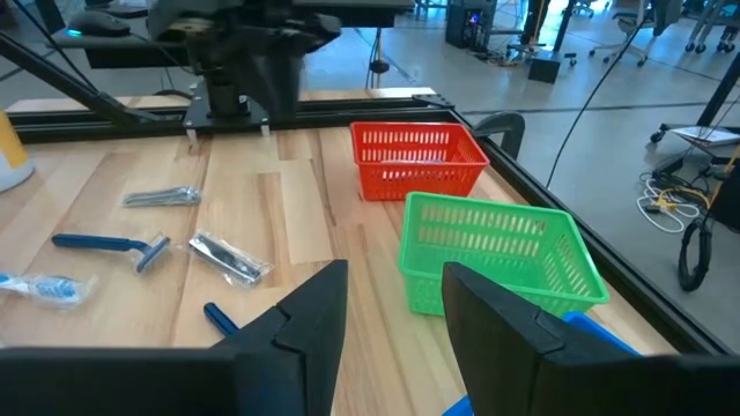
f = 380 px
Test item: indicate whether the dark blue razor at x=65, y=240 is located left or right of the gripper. Left.
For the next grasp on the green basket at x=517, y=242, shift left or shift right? Right.
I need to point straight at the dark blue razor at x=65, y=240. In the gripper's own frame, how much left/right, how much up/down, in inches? 11.7 inches to the left and 3.8 inches down.
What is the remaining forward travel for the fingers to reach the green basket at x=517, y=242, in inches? 9.5 inches.
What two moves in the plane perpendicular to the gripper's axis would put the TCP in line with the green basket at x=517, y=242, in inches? 5.4 inches to the right and 4.1 inches down.
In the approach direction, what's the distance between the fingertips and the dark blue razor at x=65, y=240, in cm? 22.3 centimeters.
